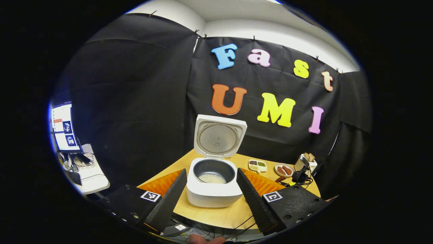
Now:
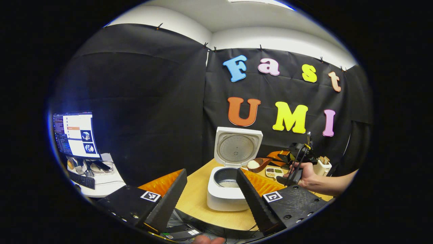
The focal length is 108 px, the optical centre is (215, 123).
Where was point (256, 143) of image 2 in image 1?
[239, 134]
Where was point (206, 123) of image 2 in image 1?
[189, 109]
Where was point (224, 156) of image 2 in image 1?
[204, 147]
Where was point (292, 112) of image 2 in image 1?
[279, 104]
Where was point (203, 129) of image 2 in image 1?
[185, 116]
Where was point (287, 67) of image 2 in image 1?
[278, 60]
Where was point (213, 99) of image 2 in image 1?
[197, 86]
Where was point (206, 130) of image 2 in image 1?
[188, 117]
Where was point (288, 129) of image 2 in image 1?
[273, 121]
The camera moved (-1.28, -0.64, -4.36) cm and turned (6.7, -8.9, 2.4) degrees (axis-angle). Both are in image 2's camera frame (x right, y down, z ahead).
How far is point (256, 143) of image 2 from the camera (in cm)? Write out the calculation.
In image 1: (239, 134)
Lens distortion: too large to triangulate
Depth ≈ 49.1 cm
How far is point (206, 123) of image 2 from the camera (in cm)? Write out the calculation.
In image 1: (189, 109)
Lens distortion: small
Without the rotation = (189, 109) rotated by (-6.7, 8.9, -2.4) degrees = (206, 123)
Parallax in x = 206 − 206 = 0 px, too small to triangulate
Depth ≈ 111.8 cm
